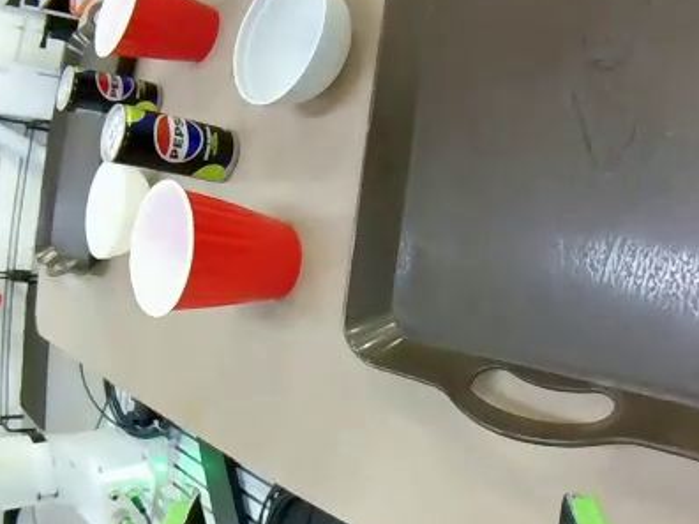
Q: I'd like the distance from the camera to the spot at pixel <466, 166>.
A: ~38.3 cm
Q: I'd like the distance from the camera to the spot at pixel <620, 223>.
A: ~30.7 cm
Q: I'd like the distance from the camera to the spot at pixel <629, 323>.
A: ~29.8 cm
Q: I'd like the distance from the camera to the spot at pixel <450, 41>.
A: ~40.1 cm
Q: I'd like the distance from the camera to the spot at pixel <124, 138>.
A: ~50.5 cm
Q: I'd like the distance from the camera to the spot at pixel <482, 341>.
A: ~36.3 cm
